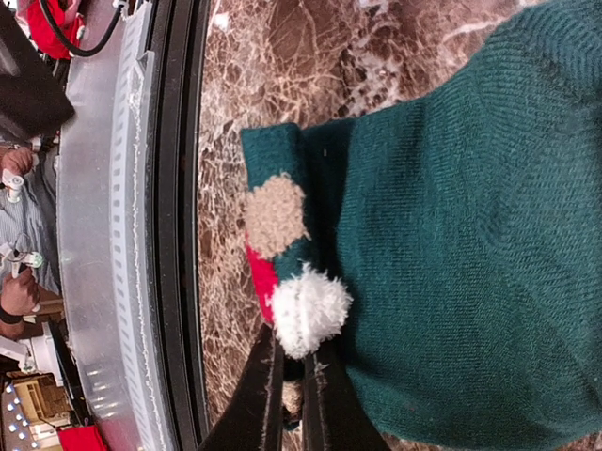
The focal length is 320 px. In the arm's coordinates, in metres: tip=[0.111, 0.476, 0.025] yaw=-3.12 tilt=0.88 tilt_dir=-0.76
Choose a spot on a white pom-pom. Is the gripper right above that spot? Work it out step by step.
White pom-pom: at (310, 303)
Where the gripper would land: (327, 327)
Offset right in the image ≈ 0.009 m (measured in the arm's xy plane; from this camera angle, the point appears left of the landing spot)
Offset up in the image ≈ 0.014 m
Image right, in the arm's axes = (cos(yaw), sin(yaw)) = (cos(-3.12), sin(-3.12)) = (-1.000, -0.022)
Image up, in the arm's axes = (-sin(yaw), cos(yaw)) = (0.022, -1.000)
Move = offset right × image right + offset up × image up = 0.009 × (-1.000, -0.022) + 0.014 × (0.022, -1.000) = (-0.009, -0.014) m
Goal = tip + move = (0.111, 0.476) + (-0.009, -0.014) = (0.102, 0.462) m
Distance to move = √((-0.009)² + (-0.014)²) = 0.017 m
Lined up (within 0.02 m)? 0.017 < 0.02, so yes
